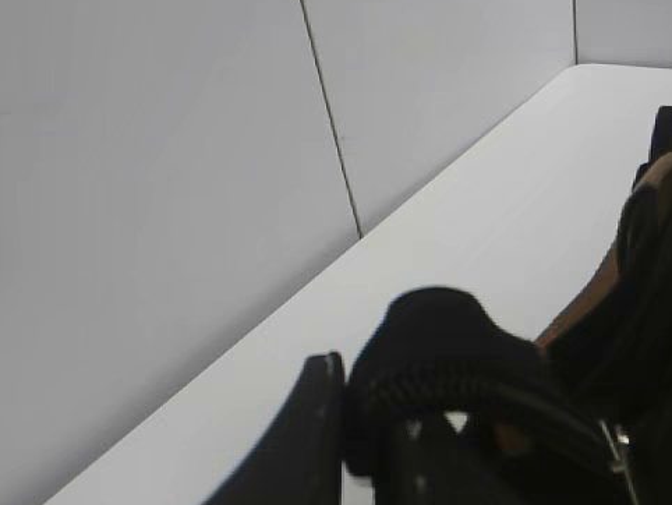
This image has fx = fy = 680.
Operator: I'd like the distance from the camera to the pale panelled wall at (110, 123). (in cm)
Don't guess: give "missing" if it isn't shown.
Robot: 44.1 cm.
